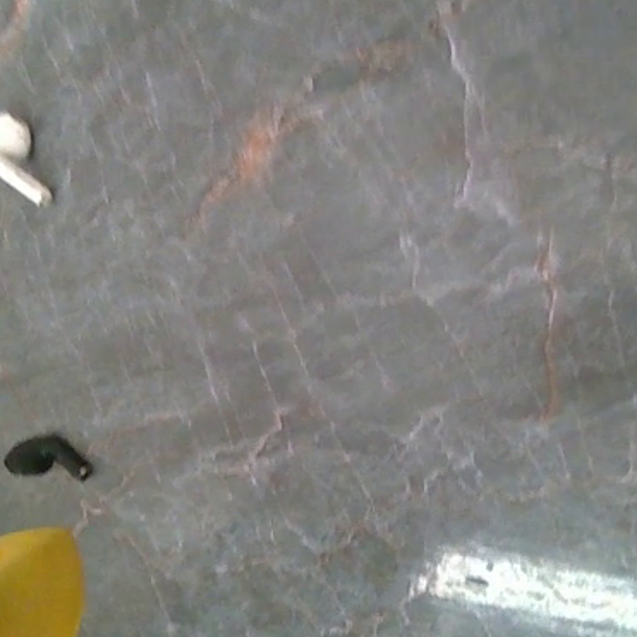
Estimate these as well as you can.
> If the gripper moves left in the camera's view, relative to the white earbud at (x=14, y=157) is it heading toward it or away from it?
Toward it.
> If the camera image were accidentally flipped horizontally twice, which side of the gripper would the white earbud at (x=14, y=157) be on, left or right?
Left.
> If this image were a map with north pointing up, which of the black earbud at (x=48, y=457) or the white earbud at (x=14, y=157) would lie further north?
The white earbud.
